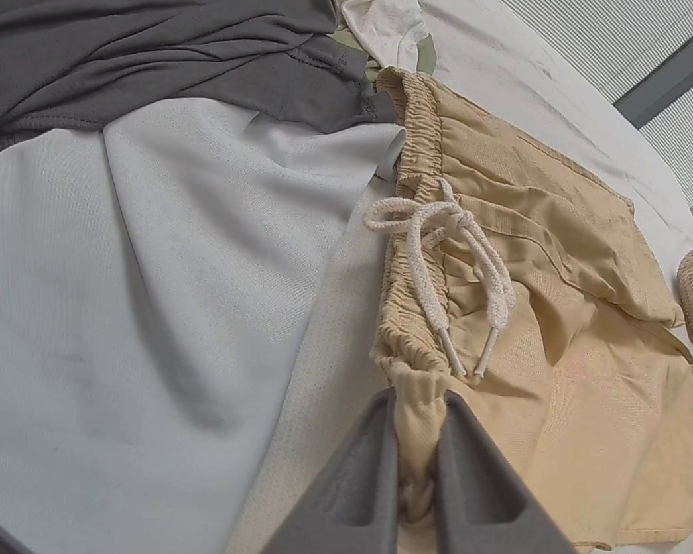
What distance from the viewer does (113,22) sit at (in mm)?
127

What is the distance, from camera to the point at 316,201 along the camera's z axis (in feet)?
0.583

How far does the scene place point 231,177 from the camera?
149 mm

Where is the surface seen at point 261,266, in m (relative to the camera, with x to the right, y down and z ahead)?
(-0.039, -0.004, 0.160)

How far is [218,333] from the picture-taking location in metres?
0.140

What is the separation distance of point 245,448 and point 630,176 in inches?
30.99

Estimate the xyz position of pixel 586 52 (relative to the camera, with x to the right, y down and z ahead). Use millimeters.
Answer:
(891, -832, 905)

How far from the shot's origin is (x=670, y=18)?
26.40 inches

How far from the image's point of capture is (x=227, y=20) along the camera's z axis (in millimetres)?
157

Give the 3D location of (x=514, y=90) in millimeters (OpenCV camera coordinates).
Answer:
(245, -273, 416)

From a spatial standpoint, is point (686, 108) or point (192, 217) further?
point (686, 108)

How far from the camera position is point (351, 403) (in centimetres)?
16.7

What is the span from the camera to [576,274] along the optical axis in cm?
23.7

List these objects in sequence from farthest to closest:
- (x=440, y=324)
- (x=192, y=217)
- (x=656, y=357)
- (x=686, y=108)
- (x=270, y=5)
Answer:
(x=686, y=108), (x=656, y=357), (x=270, y=5), (x=192, y=217), (x=440, y=324)

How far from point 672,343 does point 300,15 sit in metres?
0.483

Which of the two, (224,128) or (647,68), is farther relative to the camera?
(647,68)

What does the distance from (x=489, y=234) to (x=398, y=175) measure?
6.8cm

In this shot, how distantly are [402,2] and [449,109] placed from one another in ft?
0.569

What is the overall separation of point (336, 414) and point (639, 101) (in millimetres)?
1586

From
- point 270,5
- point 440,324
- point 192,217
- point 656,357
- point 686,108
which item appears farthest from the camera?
point 686,108

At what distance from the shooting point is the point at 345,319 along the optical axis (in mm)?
184

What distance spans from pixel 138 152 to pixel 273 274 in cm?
8.1

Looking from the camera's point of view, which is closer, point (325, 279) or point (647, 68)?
point (325, 279)
